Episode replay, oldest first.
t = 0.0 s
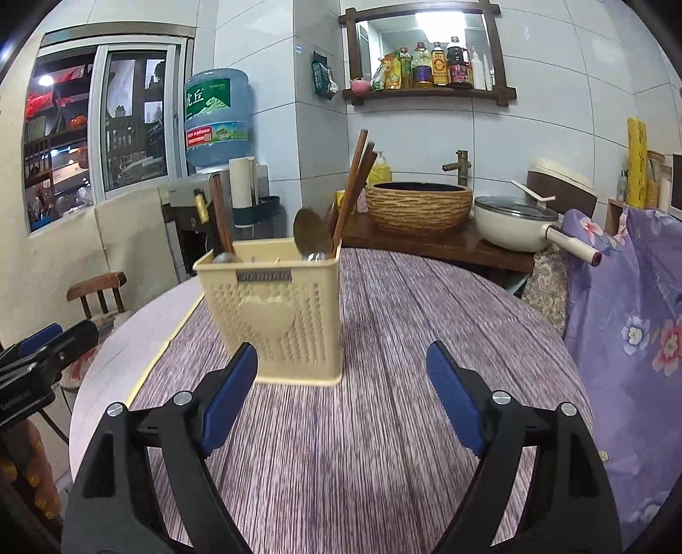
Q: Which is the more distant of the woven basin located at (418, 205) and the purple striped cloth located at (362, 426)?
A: the woven basin
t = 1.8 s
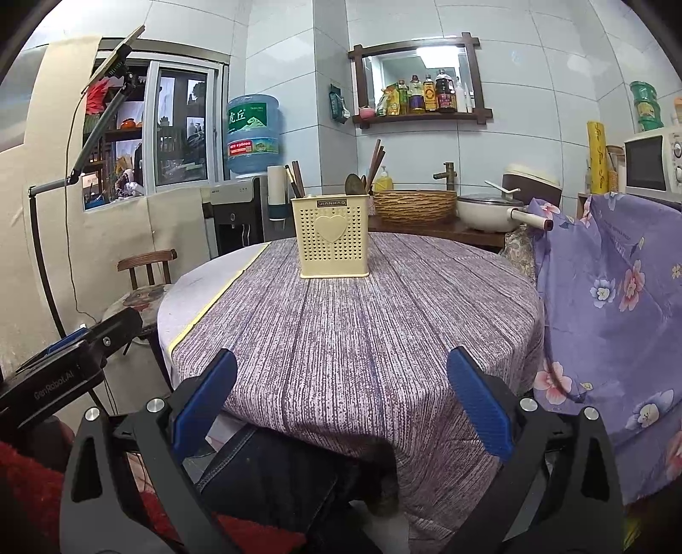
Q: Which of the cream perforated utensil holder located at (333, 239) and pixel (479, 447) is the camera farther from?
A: the cream perforated utensil holder located at (333, 239)
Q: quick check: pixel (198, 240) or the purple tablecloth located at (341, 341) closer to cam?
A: the purple tablecloth located at (341, 341)
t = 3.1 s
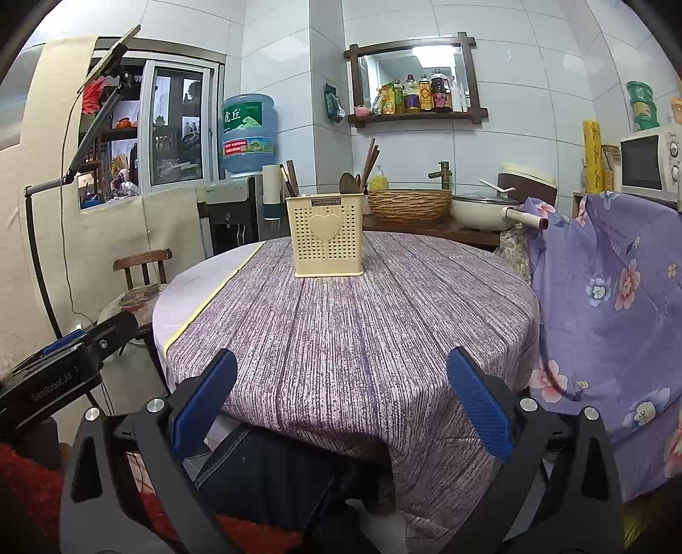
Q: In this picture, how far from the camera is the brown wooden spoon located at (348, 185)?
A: 0.471 metres
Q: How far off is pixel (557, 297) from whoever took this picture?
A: 0.630 metres
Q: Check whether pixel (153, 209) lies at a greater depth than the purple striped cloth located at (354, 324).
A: yes
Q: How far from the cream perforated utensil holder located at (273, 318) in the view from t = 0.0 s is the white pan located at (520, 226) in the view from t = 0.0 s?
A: 0.642 metres
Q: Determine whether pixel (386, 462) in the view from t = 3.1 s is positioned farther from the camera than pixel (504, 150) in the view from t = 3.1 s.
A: no
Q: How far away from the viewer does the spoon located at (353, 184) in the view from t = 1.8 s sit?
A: 0.468 metres
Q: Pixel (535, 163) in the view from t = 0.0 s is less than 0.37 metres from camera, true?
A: no
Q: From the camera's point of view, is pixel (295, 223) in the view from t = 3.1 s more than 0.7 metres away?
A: no
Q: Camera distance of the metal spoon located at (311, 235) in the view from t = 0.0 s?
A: 0.240 metres
